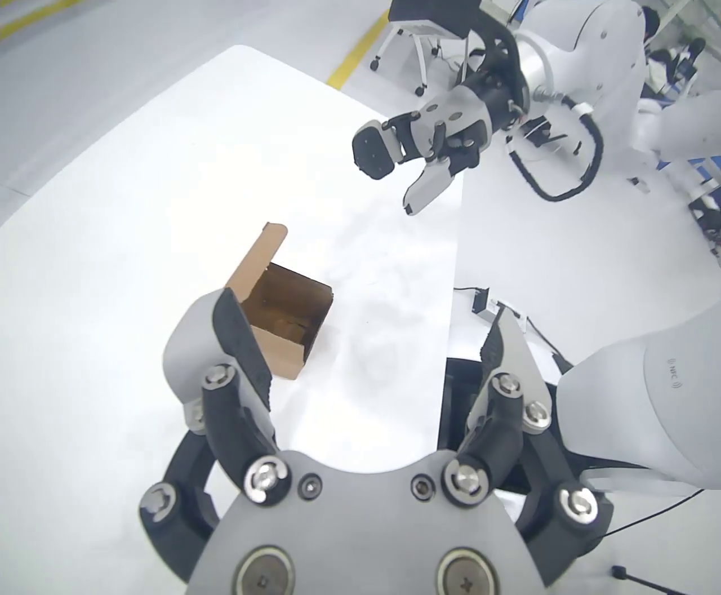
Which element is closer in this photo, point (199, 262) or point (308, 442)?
point (308, 442)

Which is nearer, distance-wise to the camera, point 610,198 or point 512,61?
point 512,61

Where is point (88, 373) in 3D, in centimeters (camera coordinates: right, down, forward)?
(-28.0, 7.6, 25.3)

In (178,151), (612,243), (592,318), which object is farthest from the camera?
(612,243)

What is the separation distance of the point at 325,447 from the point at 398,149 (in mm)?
347

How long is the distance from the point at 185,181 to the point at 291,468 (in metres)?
0.451

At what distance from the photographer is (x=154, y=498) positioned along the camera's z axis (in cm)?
6.5

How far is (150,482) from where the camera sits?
0.779 feet

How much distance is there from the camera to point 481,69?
0.782 feet

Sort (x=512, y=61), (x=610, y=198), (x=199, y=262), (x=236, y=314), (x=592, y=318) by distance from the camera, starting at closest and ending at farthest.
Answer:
(x=236, y=314)
(x=512, y=61)
(x=199, y=262)
(x=592, y=318)
(x=610, y=198)

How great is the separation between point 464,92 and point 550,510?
0.301m

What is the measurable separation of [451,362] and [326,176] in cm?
58.8

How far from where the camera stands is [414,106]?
192.4 cm

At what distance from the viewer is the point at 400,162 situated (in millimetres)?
307

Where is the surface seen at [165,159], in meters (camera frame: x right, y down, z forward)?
(-0.295, -0.203, 0.378)

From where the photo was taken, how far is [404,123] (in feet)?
0.881

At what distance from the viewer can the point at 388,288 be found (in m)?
0.431

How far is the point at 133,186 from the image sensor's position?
13.61 inches

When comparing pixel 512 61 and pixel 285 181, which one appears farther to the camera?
pixel 285 181

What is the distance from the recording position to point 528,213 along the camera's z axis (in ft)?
6.794

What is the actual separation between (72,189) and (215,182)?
0.561 feet

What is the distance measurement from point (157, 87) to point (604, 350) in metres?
1.927

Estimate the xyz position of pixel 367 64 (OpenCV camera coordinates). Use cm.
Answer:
(0.3, -174.6, 193.9)
